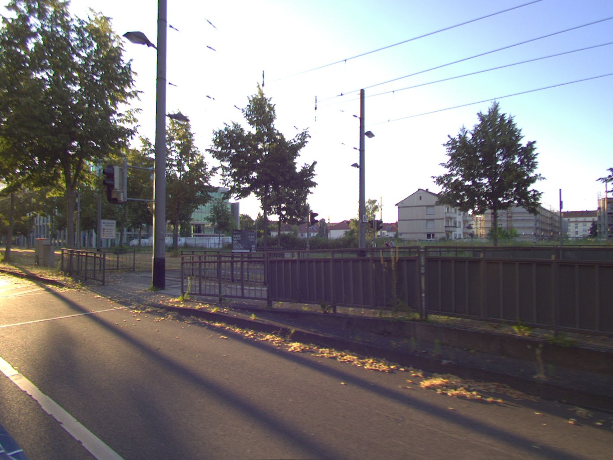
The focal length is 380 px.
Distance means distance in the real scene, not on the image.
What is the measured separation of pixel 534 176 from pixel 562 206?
1300 centimetres

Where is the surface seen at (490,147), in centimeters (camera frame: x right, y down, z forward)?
(1182, -518, 2518)

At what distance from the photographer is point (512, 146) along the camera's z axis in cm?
2461

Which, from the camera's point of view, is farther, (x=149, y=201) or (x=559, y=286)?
(x=149, y=201)

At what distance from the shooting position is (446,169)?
27.7 m

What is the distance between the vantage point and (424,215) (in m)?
81.3

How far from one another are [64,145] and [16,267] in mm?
8535

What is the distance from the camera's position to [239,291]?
10272mm

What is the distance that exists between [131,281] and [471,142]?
23.2m

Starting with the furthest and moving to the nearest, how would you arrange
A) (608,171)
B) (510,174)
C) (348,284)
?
(510,174), (608,171), (348,284)

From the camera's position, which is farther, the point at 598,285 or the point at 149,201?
the point at 149,201

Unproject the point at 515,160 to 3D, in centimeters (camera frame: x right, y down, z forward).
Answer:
(1428, -466, 2701)

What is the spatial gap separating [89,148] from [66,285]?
15.1ft

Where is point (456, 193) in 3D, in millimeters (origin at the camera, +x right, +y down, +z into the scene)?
(11191, -2653, 29219)

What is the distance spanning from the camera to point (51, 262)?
18411 millimetres

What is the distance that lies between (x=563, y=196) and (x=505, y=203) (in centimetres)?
1186

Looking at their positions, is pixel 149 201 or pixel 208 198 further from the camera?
pixel 208 198

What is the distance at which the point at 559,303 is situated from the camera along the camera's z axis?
4.13 meters

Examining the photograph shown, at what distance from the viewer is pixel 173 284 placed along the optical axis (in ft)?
38.8

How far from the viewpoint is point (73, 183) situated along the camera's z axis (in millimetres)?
14736

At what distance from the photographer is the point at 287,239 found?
5272 centimetres

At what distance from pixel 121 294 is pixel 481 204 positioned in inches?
937

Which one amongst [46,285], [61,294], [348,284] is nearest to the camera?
[348,284]
